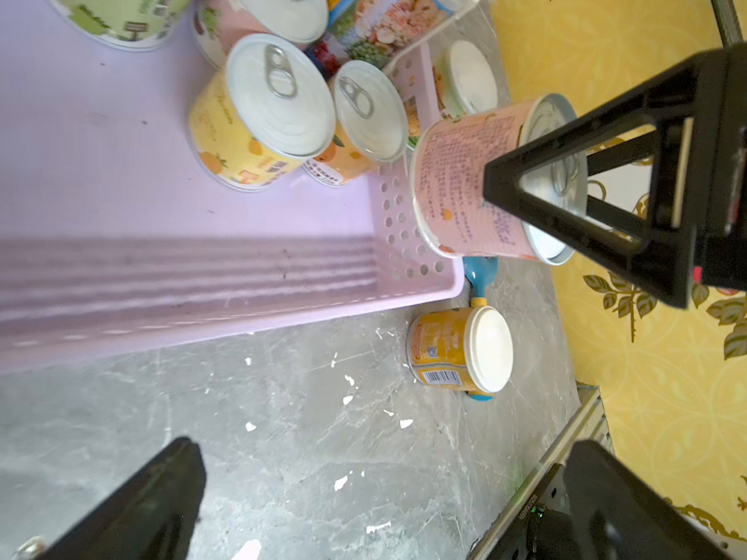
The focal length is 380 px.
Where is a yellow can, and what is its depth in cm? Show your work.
Position in the image: (262, 120)
Endpoints: (195, 150), (318, 72)
Span in pixels = sqrt((318 - 195)^2 + (150 - 72)^2) = 146 px
Actual span ≈ 9.3 cm
Depth = focal length * actual span / span in pixels = 380 * 9.3 / 146 = 24.2 cm
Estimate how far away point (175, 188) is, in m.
0.241
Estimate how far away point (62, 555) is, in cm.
6.4
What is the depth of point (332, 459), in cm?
28.3
